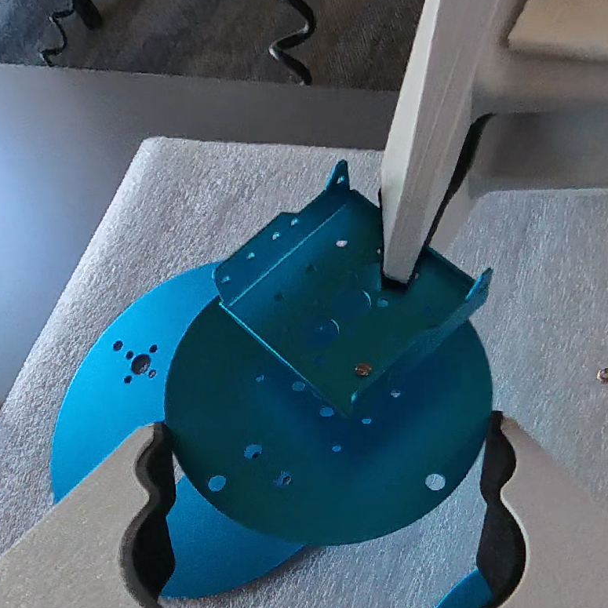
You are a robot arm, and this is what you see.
Which of point <239, 541> and point <268, 159> is the camera farther from? Use a full sentence. Looking at point <239, 541> and point <268, 159>, the one further back is point <268, 159>.
Could you estimate how far point <82, 442> is from the camera (cm)? Use a full sentence. Point <82, 442> lies at roughly 21.9 cm from the camera.
What's the distance between point <475, 30> and point <82, 442> (cm)? Use a full sentence. The segment joining point <475, 30> and point <82, 442> has a length of 16.8 cm.
Need depth of point <136, 484> from the camera. (Unit: cm) Use a full sentence. The camera sees point <136, 484> at a depth of 10.6 cm.
Give an estimate of the distance between point <136, 484> and point <239, 541>. (Unit: cm) Use a full sentence. Between point <136, 484> and point <239, 541>, the distance is 7.9 cm.
Depth to point <358, 143>, please. (Unit: cm) Use a full sentence. From the look of it, point <358, 143> is 25.4 cm from the camera.
is point <475, 30> nearer to camera compared to point <563, 329>
Yes or no? yes
